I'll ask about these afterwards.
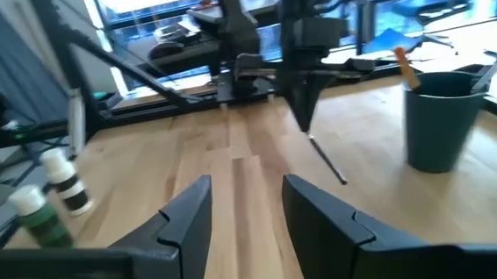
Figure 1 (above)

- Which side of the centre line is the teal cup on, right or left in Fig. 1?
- Right.
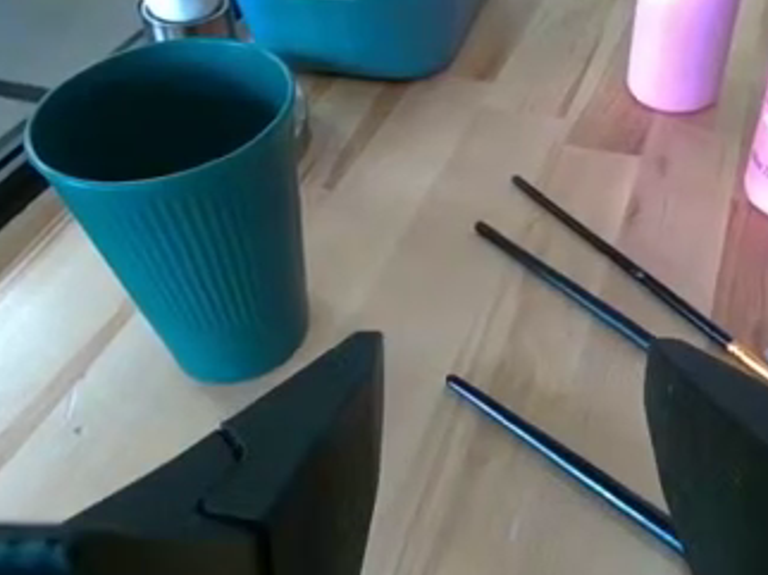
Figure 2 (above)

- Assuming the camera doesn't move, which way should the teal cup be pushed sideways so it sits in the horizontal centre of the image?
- Right.
